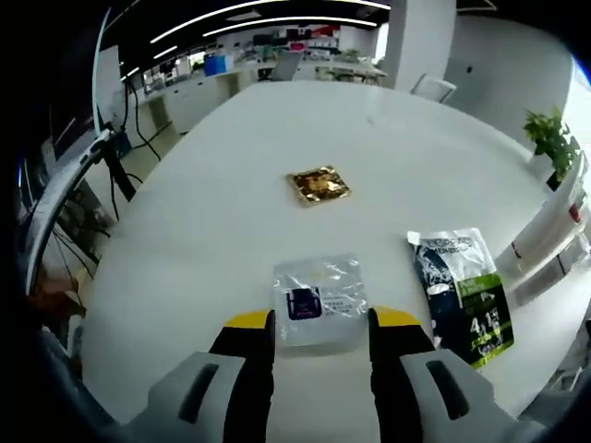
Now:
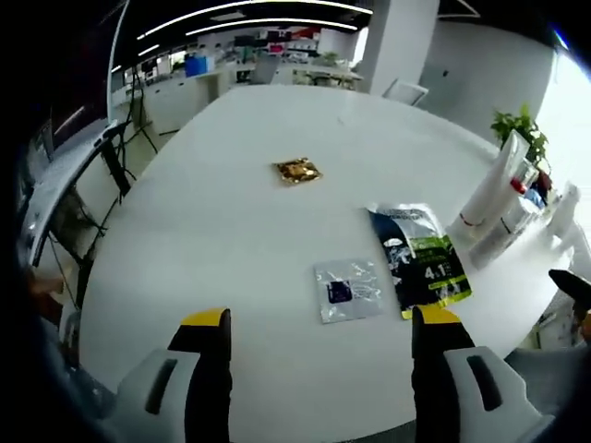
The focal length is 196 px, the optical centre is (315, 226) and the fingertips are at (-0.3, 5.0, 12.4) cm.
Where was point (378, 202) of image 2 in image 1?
[420, 231]
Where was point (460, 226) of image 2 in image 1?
[509, 257]
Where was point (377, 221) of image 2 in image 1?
[419, 257]
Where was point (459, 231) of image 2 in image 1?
[508, 263]
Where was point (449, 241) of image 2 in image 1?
[498, 279]
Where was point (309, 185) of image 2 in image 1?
[335, 205]
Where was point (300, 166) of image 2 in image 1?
[323, 178]
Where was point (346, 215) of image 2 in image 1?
[381, 249]
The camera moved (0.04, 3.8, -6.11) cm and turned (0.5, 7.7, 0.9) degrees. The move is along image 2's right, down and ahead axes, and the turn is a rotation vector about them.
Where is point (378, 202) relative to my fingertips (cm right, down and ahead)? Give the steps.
Same point in image 1: (420, 231)
Lens distortion: small
With the camera's turn undone = (420, 231) rotated by (-0.5, -7.7, -0.9) degrees = (388, 231)
Disparity in y = 231 − 202 = 29 px
Pixels from centre = 231 − 226 = 5 px
Depth = (focal length × move down − pixels from centre × move ahead) / disparity = (196 × 3.8 − 5 × (-6.11)) / 29 = (744.8 − (-30.55)) / 29 = 775.35 / 29 = 26.7 cm
Right of the camera ≈ 8.9 cm
Down from the camera ≈ -3.4 cm
Offset = (right, down, depth) − fingertips = (8.9, -3.4, 26.7) − (-0.3, 5.0, 12.4) = (9.2, -8.4, 14.3) cm
Would closing now pinch that exact spot? no
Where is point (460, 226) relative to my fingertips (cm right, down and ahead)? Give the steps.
Same point in image 1: (509, 257)
Lens distortion: too large to triangulate
Depth by eye ≈ 23.7 cm
Right of the camera ≈ 21.9 cm
Down from the camera ≈ 0.0 cm
Offset = (right, down, depth) − fingertips = (21.9, 0.0, 23.7) − (-0.3, 5.0, 12.4) = (22.2, -5.0, 11.3) cm
Would closing now pinch that exact spot? no
